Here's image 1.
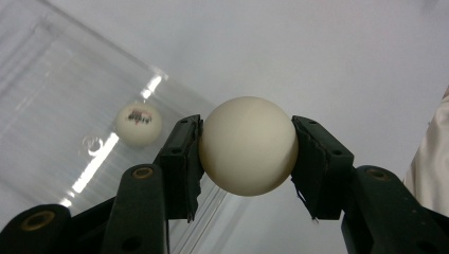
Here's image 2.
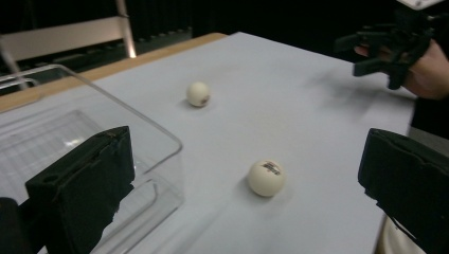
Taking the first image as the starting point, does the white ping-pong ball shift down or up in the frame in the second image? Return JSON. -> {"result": "down"}
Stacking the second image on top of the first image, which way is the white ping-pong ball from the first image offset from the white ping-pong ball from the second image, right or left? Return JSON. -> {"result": "left"}
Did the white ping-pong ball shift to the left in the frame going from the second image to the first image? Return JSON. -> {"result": "yes"}
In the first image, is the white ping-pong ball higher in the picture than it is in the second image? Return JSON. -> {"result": "yes"}
